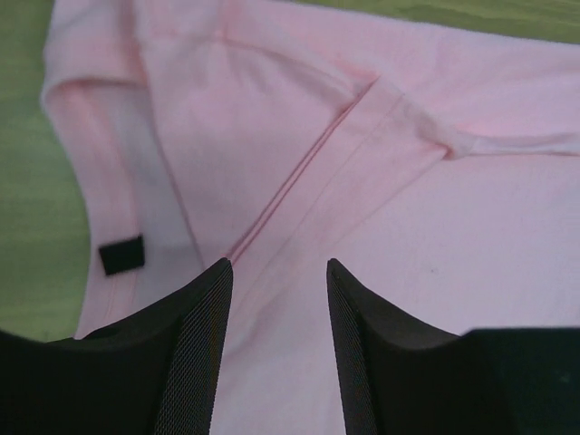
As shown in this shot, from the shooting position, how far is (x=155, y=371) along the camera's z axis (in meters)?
0.068

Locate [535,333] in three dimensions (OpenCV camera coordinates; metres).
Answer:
(0.023, 0.011, 0.034)

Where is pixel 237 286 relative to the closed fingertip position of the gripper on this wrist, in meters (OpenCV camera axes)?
(-0.026, 0.021, 0.055)

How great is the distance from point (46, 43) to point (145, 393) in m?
0.166

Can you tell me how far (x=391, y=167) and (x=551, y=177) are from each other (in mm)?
154

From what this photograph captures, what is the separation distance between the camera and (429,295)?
25.6 centimetres

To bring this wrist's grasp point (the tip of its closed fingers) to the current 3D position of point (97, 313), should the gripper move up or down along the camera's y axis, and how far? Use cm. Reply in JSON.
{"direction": "down", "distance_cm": 3.0}

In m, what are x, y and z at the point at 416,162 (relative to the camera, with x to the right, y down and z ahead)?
(0.082, -0.040, 0.234)

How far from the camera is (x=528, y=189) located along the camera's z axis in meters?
0.274

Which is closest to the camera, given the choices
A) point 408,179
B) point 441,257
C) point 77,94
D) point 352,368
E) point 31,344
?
point 31,344

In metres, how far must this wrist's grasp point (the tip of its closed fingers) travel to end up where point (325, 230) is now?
0.074

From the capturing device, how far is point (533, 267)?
0.952 ft

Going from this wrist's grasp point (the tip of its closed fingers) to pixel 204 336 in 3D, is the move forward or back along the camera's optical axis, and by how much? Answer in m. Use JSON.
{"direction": "back", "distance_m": 0.047}

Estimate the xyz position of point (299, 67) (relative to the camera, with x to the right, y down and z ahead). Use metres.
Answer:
(0.004, -0.087, 0.198)

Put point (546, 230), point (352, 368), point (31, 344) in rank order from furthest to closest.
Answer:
point (546, 230) > point (352, 368) > point (31, 344)

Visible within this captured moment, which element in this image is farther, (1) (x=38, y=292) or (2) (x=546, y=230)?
(2) (x=546, y=230)

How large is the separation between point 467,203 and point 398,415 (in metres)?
0.228

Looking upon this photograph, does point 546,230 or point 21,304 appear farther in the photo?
point 546,230

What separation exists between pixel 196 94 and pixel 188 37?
28mm

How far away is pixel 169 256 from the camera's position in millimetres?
189

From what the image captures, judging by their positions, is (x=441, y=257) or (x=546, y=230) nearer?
(x=441, y=257)

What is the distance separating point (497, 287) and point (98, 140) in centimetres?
29.4

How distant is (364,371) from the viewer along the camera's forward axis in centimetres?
7.4

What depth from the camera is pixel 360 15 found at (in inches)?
8.13

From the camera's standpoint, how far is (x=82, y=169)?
168 millimetres

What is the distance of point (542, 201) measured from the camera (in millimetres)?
282

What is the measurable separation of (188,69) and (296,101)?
0.060 meters
